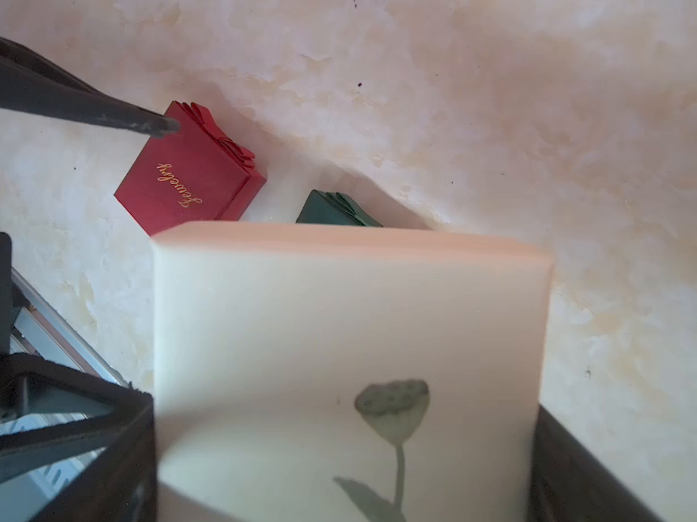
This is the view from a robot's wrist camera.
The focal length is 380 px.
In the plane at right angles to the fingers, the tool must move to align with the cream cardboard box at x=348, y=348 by 0.2 cm to the right and 3.3 cm up.
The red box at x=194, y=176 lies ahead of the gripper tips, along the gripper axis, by 18.6 cm.
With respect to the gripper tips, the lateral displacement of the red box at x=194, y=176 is 10.3 cm to the left.
